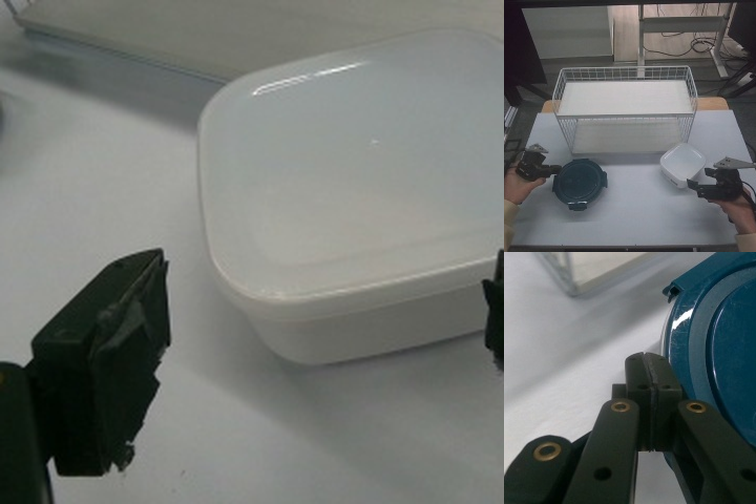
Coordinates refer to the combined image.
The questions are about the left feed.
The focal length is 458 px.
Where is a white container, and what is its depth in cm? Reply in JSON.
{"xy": [391, 198], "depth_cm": 14.2}
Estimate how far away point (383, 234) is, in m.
0.135
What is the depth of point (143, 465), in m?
0.174
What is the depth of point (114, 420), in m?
0.071
